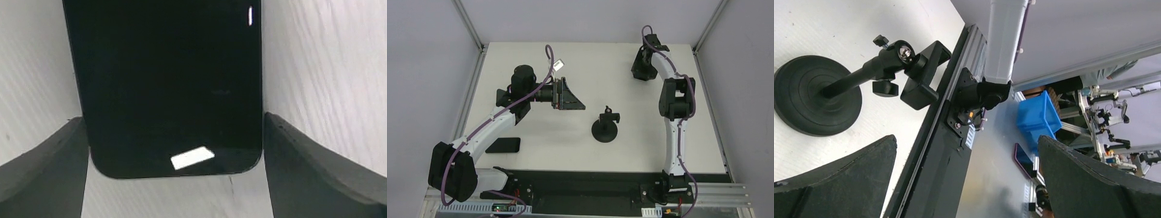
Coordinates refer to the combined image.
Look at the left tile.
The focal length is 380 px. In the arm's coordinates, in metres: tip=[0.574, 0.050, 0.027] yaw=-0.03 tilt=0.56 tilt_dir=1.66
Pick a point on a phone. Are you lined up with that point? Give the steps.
Phone: pixel (158, 4)
Spot straight below the gripper: (177, 122)
Gap right in the image ≈ -0.006 m
Gap up in the image ≈ 0.047 m
Image right, in the arm's axes = (cos(yaw), sin(yaw)) = (cos(-0.03), sin(-0.03)) = (1.000, -0.030)
Image up, in the arm's axes = (-sin(yaw), cos(yaw)) = (0.030, 1.000)
Move = gap right * image right + gap up * image up = -0.006 * (1.000, -0.030) + 0.047 * (0.030, 1.000) = (-0.005, 0.047) m
New position = tip + move = (0.574, 0.050) + (-0.005, 0.047) = (0.569, 0.097) m
Distance to move = sqrt((-0.005)^2 + 0.047^2) = 0.047 m
Lined up (within 0.02 m)? 0.047 >= 0.02, so no
